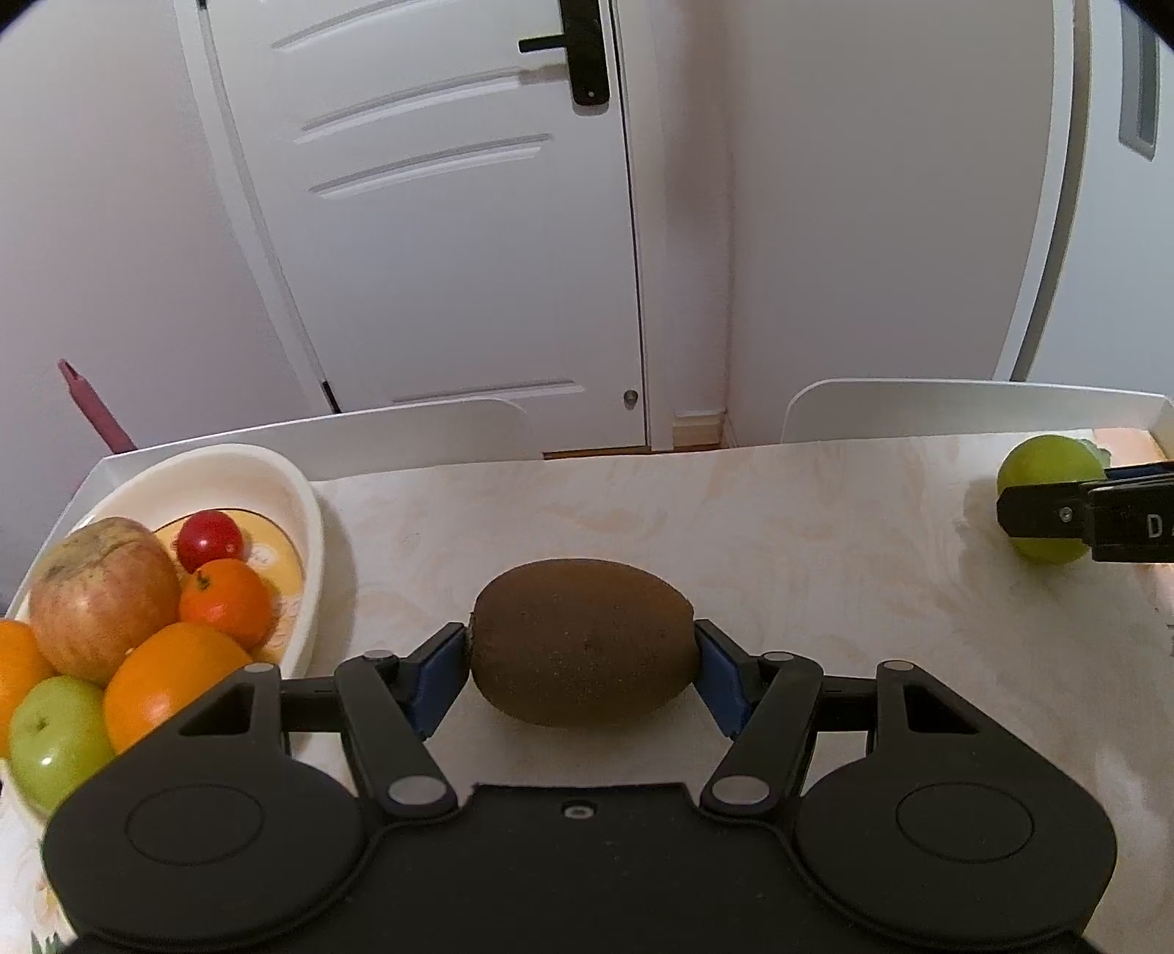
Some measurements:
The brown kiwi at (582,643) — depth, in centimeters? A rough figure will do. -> 13
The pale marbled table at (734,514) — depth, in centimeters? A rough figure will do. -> 20
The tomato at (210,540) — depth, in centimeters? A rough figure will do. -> 19
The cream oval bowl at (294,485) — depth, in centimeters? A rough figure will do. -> 20
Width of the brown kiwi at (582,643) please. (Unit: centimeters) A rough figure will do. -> 6
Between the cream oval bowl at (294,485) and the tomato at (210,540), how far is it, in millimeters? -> 46
